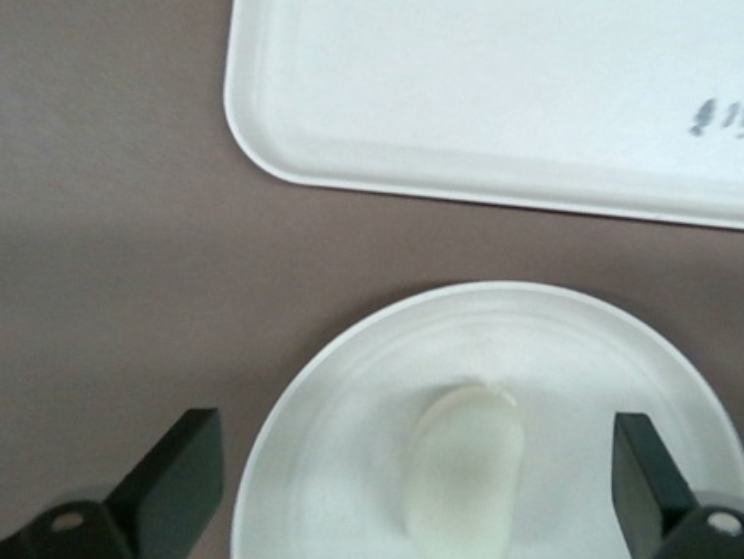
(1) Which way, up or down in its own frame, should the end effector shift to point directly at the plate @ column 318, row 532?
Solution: Shift down.
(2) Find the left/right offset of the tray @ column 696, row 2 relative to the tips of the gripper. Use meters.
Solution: My estimate is 0.108 meters to the right.
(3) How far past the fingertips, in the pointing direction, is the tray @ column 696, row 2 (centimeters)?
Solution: 12.0 centimeters or so.
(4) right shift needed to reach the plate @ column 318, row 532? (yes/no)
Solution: No.
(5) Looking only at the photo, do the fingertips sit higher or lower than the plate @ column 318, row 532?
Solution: In the photo, the fingertips appear higher than the plate @ column 318, row 532.
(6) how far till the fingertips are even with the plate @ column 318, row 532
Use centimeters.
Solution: 8.8 centimeters along the approach axis.
